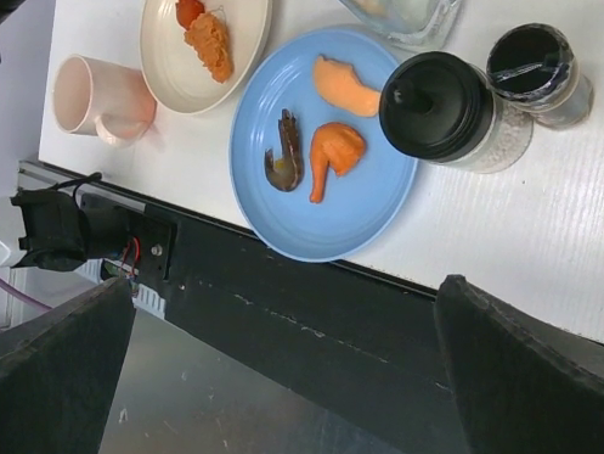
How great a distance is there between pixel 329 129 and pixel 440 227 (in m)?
0.124

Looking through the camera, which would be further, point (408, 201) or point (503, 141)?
point (408, 201)

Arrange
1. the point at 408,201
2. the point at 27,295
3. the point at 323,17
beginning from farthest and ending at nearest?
the point at 27,295, the point at 323,17, the point at 408,201

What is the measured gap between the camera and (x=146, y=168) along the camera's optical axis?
2.107 feet

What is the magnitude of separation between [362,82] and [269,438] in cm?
35.7

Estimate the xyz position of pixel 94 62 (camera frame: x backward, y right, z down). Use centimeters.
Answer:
(-57.4, -23.2, -18.3)

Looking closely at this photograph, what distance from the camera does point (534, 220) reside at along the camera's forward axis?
371mm

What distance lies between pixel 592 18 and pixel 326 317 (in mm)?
309

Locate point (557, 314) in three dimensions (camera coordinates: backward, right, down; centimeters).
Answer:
(-36.3, 17.5, 6.0)

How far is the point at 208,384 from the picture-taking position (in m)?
0.583

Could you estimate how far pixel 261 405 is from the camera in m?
0.534

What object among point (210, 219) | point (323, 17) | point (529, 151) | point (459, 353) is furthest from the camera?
point (210, 219)

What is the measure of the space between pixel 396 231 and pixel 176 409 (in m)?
0.360

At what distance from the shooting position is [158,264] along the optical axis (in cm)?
62.2

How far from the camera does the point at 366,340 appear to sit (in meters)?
0.457

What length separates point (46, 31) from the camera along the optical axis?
0.803 m

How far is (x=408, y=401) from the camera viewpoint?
43.4 centimetres

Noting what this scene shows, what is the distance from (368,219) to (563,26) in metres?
0.198

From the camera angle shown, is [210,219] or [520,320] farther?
[210,219]

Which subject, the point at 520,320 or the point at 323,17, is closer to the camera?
the point at 520,320

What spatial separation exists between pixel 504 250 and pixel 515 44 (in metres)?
0.160

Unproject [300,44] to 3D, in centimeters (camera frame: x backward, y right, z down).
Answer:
(-46.7, -0.1, -16.3)

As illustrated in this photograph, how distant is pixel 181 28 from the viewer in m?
0.589
